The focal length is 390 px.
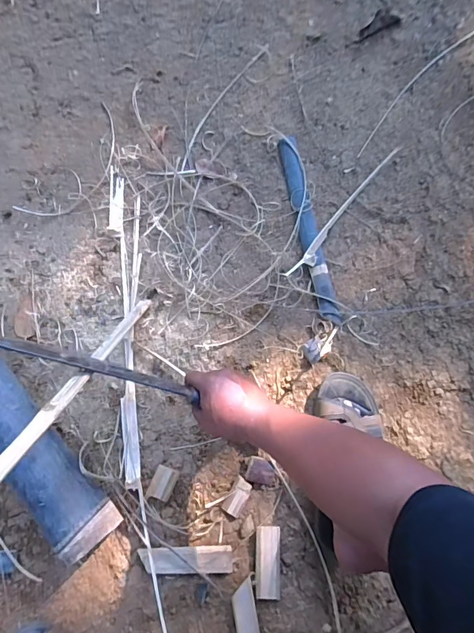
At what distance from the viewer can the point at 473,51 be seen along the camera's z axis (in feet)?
2.758

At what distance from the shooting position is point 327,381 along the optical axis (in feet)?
2.167

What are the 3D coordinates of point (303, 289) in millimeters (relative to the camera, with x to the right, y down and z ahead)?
(120, -49, 709)

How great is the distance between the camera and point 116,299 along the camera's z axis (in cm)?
71.4

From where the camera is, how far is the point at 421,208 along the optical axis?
2.482ft

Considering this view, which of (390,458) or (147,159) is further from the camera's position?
(147,159)

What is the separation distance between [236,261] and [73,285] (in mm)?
305

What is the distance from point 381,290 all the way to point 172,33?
2.346ft

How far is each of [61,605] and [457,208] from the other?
983mm

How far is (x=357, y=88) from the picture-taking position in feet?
2.710

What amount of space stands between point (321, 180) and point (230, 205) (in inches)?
7.44

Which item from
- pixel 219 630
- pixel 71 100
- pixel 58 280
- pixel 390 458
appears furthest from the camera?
pixel 71 100

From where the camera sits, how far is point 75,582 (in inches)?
24.48

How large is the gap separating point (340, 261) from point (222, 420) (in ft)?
1.279

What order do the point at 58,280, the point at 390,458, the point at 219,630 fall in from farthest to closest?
the point at 58,280, the point at 219,630, the point at 390,458

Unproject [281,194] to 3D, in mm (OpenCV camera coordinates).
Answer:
(86, -238, 759)

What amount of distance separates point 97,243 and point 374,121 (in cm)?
61.2

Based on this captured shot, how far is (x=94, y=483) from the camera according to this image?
1.964 feet

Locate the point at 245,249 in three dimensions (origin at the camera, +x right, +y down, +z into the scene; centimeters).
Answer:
(1.7, -12.7, 74.1)

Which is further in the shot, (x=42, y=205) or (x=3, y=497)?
(x=42, y=205)

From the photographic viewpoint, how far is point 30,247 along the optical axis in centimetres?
73.5

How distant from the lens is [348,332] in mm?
692
